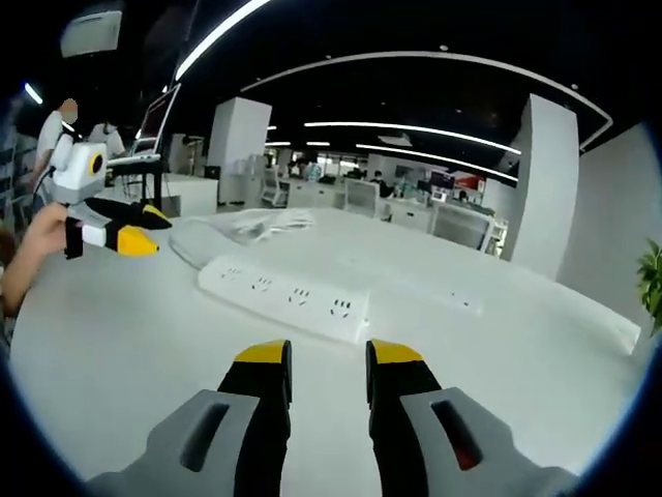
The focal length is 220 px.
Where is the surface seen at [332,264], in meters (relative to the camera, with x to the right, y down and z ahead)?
(0.005, 0.032, 0.405)

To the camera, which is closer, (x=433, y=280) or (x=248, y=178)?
(x=433, y=280)

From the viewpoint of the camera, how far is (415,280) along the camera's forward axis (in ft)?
1.284

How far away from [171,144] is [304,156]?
3.323 meters

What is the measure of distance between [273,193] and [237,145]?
5.839 feet

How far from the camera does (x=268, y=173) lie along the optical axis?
336.3cm

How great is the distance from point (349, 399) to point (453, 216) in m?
1.459

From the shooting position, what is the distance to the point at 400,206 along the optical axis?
88.65 inches

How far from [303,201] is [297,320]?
110.93 inches

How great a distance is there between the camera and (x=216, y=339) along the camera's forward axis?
18.8cm

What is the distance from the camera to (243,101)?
371.5 cm

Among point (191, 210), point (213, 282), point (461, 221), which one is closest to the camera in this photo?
point (213, 282)

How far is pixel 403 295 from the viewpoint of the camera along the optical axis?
32.9cm

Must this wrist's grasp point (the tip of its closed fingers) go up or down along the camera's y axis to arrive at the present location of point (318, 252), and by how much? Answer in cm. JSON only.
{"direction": "up", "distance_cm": 4.5}

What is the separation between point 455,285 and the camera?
393mm

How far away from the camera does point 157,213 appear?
0.743 ft

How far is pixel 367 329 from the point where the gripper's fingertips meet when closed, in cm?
12.1

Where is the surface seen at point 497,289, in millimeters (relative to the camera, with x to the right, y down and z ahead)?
(397, 101, 403)

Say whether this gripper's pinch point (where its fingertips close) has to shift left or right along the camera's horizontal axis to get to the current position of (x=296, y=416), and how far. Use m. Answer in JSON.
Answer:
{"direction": "left", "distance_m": 0.037}

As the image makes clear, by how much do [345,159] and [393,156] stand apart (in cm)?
114.3

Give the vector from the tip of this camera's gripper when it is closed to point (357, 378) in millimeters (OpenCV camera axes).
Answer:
(14, 64, 46)

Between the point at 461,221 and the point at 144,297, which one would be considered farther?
the point at 461,221

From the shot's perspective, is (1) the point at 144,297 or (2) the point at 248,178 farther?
(2) the point at 248,178

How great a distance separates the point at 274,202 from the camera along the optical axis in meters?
3.197

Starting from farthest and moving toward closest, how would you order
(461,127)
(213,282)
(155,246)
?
(461,127), (213,282), (155,246)

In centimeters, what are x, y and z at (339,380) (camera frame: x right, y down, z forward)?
(0.9, 11.9, 17.0)

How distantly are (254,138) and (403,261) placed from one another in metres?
4.749
